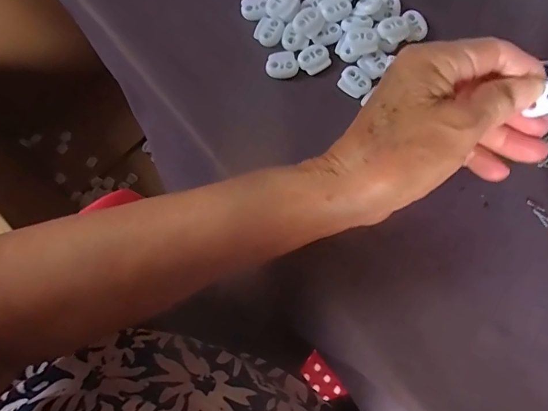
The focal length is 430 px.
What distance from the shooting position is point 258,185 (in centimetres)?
21.0

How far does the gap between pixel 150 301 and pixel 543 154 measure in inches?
9.20

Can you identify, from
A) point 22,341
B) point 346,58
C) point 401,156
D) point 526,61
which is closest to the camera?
point 401,156

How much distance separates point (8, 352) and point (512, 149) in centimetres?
29.5

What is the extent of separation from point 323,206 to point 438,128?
63 millimetres

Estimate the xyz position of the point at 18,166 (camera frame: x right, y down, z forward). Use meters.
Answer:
(-0.511, -0.079, 0.900)

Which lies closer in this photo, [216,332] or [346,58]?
[346,58]

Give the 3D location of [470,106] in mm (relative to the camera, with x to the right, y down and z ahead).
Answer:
(92, -46, 197)

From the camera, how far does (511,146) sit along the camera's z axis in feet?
0.778

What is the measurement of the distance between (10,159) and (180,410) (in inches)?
31.18

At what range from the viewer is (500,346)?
0.857ft

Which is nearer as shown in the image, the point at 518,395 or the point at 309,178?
the point at 309,178

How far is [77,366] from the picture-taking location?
307mm

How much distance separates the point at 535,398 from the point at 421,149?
0.571 feet

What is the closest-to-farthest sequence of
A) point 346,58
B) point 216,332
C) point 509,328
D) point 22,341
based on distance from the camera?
1. point 22,341
2. point 509,328
3. point 346,58
4. point 216,332

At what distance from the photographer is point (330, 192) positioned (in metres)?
0.196

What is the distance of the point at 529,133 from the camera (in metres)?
0.231

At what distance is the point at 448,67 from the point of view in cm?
20.3

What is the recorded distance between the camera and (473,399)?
0.846 ft

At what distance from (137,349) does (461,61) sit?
10.72 inches

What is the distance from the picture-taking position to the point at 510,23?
30.0 centimetres

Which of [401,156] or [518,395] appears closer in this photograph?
[401,156]

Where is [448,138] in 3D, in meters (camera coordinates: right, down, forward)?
(0.079, -0.030, 0.192)
